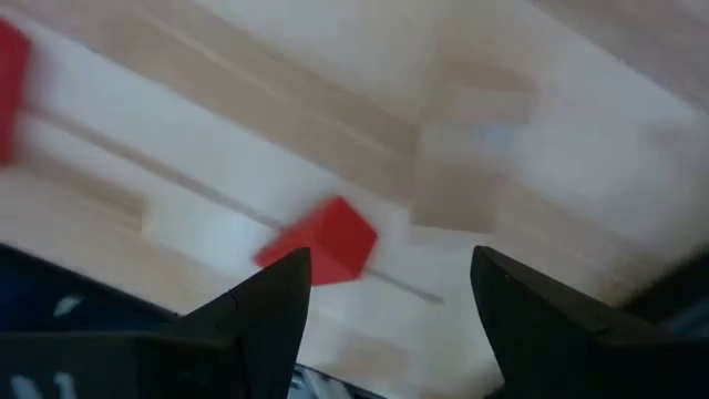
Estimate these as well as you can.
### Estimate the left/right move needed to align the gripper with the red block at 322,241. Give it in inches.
1.0 inches to the left

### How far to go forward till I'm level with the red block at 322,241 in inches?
1.8 inches

